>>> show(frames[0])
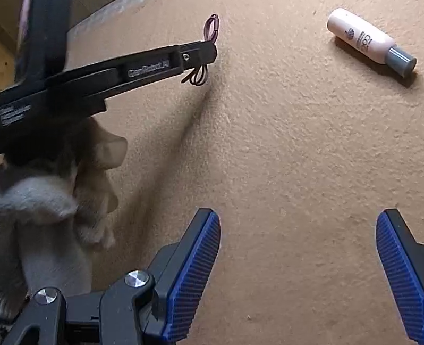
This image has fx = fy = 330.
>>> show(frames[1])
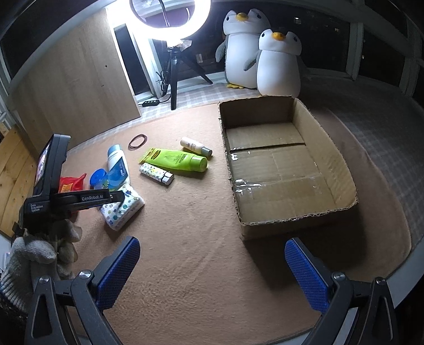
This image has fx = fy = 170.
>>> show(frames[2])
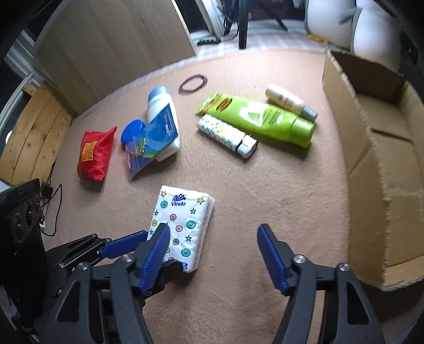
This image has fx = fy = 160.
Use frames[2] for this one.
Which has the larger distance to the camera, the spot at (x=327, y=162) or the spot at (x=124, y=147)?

The spot at (x=124, y=147)

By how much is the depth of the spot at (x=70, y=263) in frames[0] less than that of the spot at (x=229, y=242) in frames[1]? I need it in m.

0.036 metres

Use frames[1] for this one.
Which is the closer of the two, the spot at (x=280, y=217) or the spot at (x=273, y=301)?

The spot at (x=273, y=301)

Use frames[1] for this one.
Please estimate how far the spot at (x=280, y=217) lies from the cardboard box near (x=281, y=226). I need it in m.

0.055 metres

